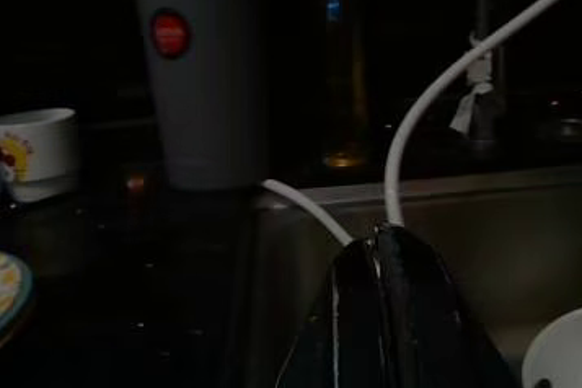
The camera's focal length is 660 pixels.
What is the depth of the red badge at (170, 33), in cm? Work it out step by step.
Actual size ≈ 4.1 cm
Endpoints: (170, 12), (170, 57)
Apparent size = 57 − 12 = 45 px
Depth = focal length × actual size / apparent size = 660 × 4.1 / 45 = 60.1 cm
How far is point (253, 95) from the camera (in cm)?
63.8
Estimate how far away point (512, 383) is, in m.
0.074
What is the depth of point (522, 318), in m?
0.707
